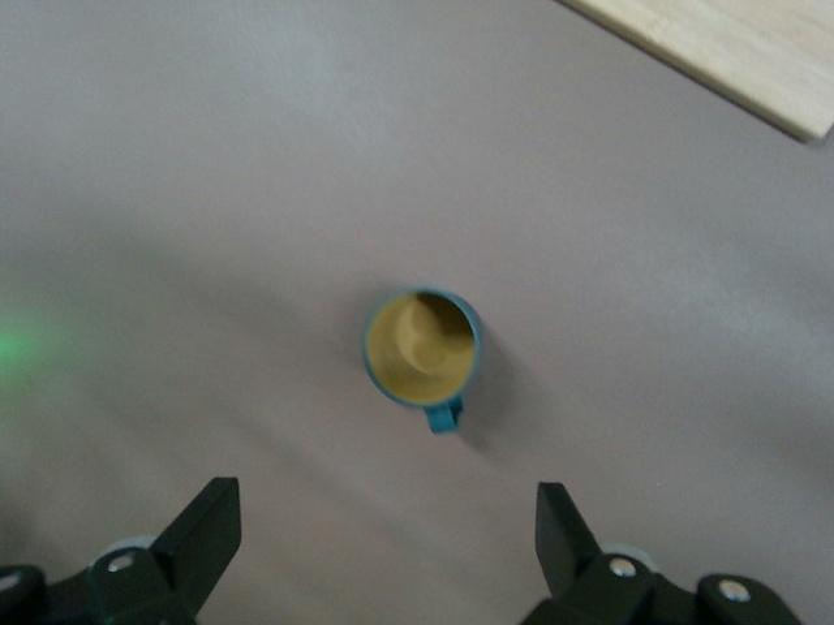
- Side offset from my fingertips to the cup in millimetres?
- Right by 10 mm
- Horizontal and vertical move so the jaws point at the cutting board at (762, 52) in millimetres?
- Right by 265 mm; up by 241 mm
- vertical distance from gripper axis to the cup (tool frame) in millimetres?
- Up by 20 mm
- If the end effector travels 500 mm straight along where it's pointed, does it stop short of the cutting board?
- No
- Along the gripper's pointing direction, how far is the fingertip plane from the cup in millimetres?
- 277 mm
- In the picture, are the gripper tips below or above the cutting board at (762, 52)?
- Below
